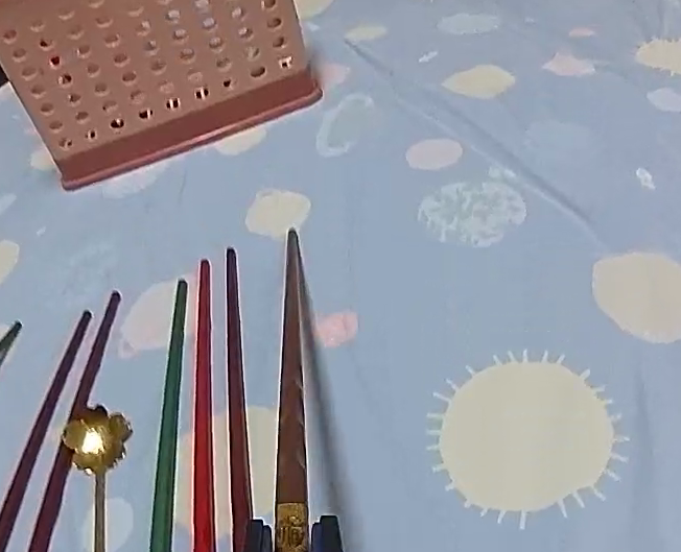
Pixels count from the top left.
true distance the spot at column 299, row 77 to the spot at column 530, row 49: 6 in
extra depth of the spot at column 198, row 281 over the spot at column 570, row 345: 3 in
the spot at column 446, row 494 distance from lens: 8 in
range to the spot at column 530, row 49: 17 in
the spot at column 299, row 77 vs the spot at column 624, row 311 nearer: the spot at column 624, row 311
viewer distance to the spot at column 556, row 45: 17 in
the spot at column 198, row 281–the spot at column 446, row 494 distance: 6 in
